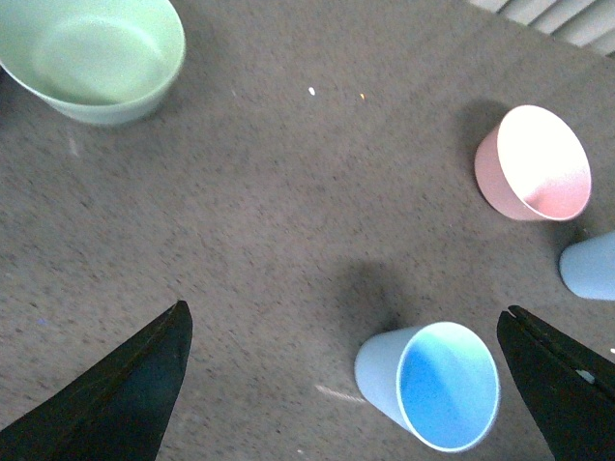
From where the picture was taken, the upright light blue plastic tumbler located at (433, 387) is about 279 millimeters away.
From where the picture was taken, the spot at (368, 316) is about 316 millimeters away.
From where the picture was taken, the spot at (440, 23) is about 450 millimeters away.
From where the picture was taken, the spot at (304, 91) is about 360 millimeters away.
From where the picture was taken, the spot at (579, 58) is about 516 millimeters away.
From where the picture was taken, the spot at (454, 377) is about 267 millimeters away.
